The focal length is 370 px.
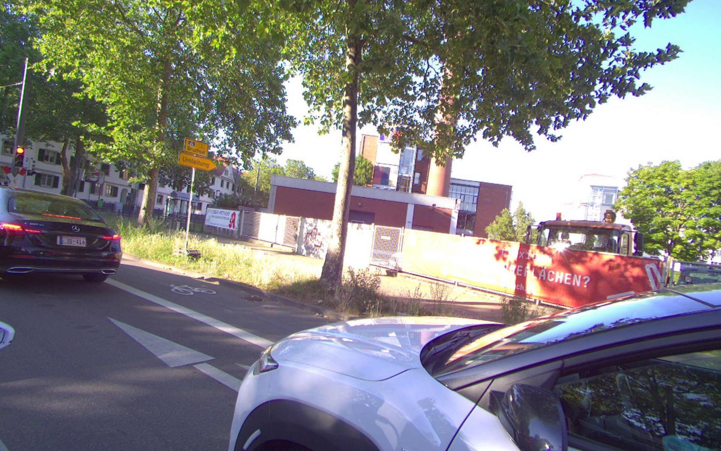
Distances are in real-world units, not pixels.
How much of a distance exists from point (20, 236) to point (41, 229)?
0.30 meters

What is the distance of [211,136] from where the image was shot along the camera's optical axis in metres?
21.5

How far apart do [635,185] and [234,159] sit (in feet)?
91.2

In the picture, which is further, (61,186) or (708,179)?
(61,186)

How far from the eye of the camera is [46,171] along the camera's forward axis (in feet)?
156

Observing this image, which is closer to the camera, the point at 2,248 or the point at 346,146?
the point at 2,248

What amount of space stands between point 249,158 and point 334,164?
36300 millimetres

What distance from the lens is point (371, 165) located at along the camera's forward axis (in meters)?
53.4

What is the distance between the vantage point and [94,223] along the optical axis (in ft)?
20.4

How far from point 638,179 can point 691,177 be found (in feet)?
9.26

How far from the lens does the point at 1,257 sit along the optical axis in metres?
5.06

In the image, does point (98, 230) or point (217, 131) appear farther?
point (217, 131)

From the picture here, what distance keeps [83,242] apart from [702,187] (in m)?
30.3

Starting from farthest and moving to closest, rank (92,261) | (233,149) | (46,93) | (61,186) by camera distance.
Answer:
1. (61,186)
2. (46,93)
3. (233,149)
4. (92,261)

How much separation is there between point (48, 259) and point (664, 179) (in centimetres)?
3146

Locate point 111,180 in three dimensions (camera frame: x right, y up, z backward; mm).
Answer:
(-37924, 7930, -56070)

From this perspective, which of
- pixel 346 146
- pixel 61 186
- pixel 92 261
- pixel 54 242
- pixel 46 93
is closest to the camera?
pixel 54 242

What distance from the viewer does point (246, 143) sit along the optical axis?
765 inches

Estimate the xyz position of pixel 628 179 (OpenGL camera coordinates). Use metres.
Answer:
(18.93, 3.85, -26.32)

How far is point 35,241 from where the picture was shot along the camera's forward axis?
5.25 meters

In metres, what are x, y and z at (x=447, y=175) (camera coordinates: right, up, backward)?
(12.56, 8.48, -54.68)

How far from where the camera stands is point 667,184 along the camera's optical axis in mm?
24131

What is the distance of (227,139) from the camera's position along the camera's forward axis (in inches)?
801
